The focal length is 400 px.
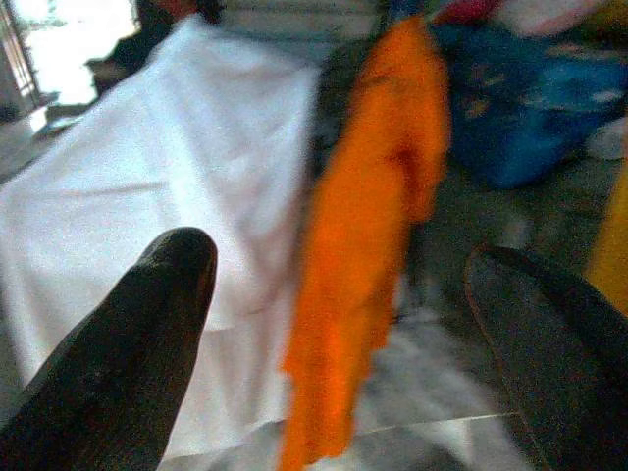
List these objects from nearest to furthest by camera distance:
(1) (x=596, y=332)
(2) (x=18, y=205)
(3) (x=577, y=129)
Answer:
(1) (x=596, y=332)
(2) (x=18, y=205)
(3) (x=577, y=129)

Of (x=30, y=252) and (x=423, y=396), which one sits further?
(x=423, y=396)

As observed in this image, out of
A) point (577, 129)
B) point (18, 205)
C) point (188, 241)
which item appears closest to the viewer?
point (188, 241)

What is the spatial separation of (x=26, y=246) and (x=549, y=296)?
364 millimetres

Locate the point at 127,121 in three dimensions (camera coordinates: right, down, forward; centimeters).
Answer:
(-16.0, -9.8, 33.9)

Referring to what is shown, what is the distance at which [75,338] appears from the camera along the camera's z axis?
0.06 m

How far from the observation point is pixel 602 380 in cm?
5.9

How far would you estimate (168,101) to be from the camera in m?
0.37

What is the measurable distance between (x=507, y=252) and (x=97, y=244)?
35.0cm

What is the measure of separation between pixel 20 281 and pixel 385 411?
0.75 meters

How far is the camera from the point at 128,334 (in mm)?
61

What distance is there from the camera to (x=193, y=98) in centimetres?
39.4

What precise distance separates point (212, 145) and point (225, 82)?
70 millimetres

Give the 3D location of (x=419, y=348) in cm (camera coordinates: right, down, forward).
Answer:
(26.1, 28.1, 98.3)

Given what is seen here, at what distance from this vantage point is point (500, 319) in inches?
3.40

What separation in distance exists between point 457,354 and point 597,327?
3.280ft

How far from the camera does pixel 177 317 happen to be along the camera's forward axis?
0.242 ft

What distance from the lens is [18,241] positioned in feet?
1.02

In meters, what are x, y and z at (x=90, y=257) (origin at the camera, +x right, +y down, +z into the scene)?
(-0.197, 0.019, 0.349)

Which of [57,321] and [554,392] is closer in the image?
[554,392]

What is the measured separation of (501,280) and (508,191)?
2.803 ft

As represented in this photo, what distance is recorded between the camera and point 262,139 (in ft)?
1.41

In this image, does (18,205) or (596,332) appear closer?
(596,332)
